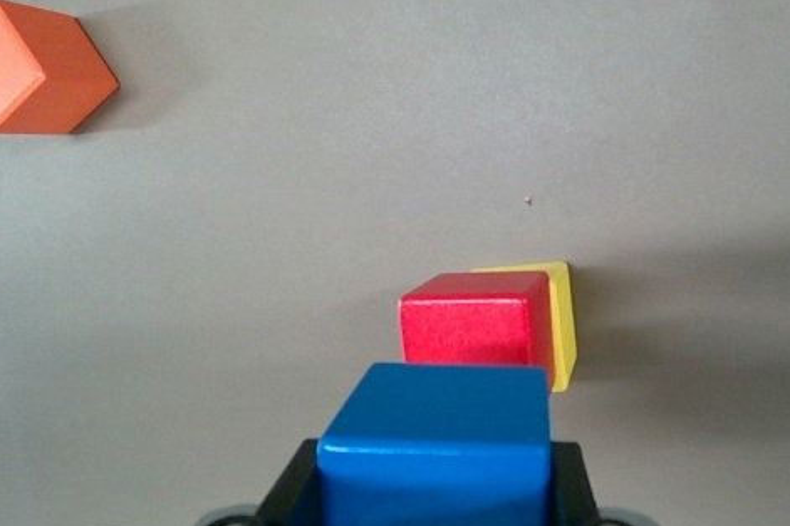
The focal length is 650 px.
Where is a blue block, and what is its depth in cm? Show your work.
Position in the image: (435, 496)
Endpoints: (322, 502), (547, 502)
Apparent size = 547 - 322 = 225 px
True size ≈ 4.8 cm
Distance = focal length · true size / apparent size = 650 · 4.8 / 225 = 13.9 cm
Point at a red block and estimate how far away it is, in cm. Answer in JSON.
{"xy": [472, 320], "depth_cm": 22.2}
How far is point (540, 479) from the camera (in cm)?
13.4
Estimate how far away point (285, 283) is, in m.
0.36
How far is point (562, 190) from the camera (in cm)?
31.7
